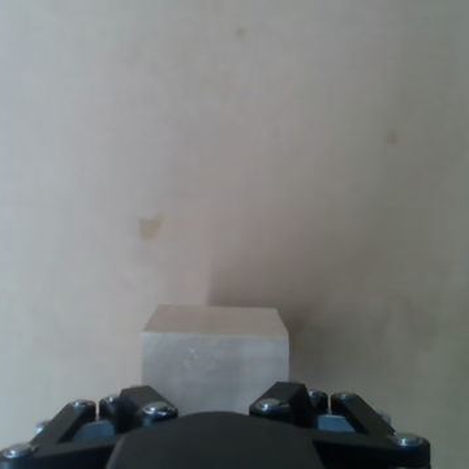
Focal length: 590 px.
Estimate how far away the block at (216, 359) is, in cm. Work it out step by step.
Physical size ≈ 4.6 cm
Edge pixels: (142, 359), (288, 359)
Apparent size = 288 - 142 = 146 px
Distance from the camera = focal length * physical size / apparent size = 590 * 4.6 / 146 = 18.6 cm
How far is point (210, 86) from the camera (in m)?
0.30
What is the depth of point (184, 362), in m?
0.18
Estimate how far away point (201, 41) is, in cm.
29.8
